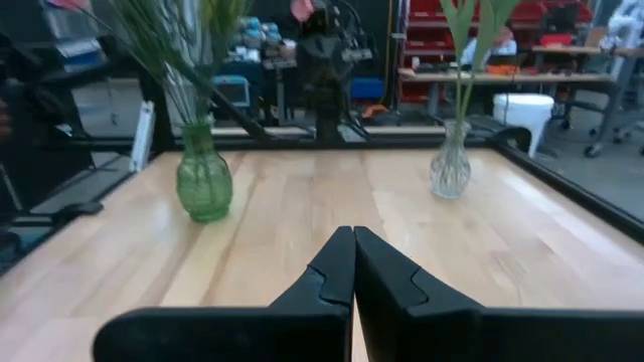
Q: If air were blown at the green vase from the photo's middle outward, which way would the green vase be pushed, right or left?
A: left
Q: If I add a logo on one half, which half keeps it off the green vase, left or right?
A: right
